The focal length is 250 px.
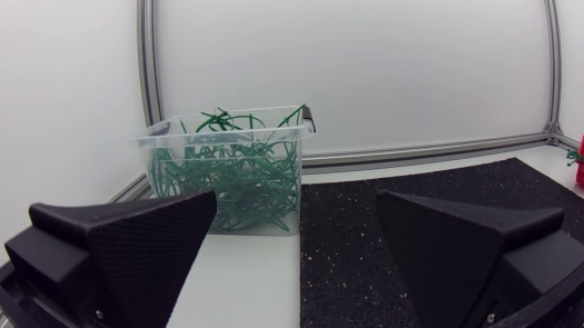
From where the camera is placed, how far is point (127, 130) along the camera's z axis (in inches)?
19.70

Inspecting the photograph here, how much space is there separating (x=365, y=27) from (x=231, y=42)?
32.5cm

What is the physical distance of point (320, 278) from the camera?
28.0cm

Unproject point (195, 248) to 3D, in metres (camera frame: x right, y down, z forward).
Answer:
(-0.037, 0.033, 0.089)

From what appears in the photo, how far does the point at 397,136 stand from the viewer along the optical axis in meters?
0.62

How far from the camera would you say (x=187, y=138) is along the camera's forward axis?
314mm

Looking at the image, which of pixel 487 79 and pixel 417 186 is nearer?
pixel 417 186

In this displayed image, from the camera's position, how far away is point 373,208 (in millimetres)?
414

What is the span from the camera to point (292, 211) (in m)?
0.37

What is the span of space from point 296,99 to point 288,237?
34.2 cm

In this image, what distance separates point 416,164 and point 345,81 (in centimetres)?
27.9

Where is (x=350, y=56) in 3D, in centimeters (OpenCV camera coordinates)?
(14.1, -25.3, 54.7)

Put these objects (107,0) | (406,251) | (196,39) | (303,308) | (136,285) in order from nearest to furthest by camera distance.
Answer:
(136,285) → (406,251) → (303,308) → (107,0) → (196,39)

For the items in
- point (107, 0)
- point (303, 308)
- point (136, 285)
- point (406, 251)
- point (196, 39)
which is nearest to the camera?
point (136, 285)

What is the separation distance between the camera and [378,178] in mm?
515

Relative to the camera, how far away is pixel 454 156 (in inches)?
23.21

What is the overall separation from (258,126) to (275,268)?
273 millimetres

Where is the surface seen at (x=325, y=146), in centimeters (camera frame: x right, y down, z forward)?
(8.4, -4.4, 63.2)

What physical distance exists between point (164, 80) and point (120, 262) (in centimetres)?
64.8

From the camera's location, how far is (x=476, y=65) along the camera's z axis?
53.4 cm

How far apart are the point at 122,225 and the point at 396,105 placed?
25.14 inches

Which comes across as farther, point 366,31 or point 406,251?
point 366,31

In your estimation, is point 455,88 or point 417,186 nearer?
point 417,186
